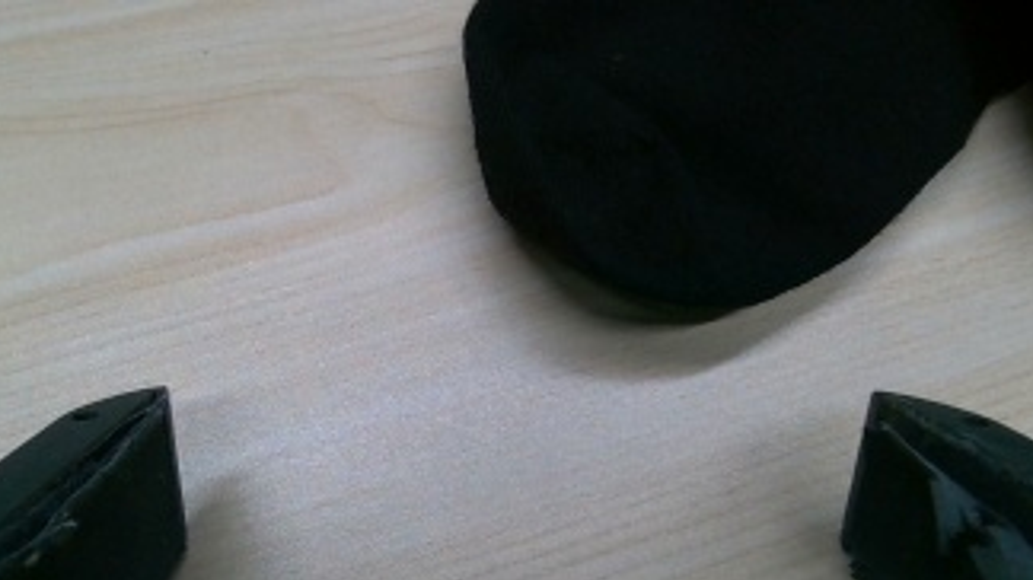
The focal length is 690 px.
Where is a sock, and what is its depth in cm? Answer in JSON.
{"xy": [712, 135], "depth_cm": 12.5}
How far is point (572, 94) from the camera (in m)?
0.129
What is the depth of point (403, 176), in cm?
12.6
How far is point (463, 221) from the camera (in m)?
0.122
